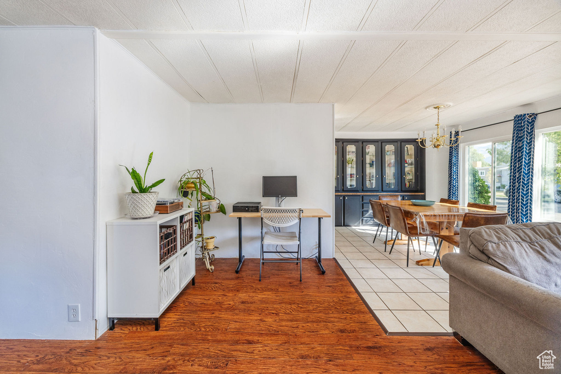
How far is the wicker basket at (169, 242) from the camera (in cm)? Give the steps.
Endpoints: (161, 225), (161, 263)
Physical size: about 34.8 cm
Apparent size = 263 - 225 = 38 px
Focal length: about 240 px
Depth = focal length * physical size / apparent size = 240 * 34.8 / 38 = 219.8 cm
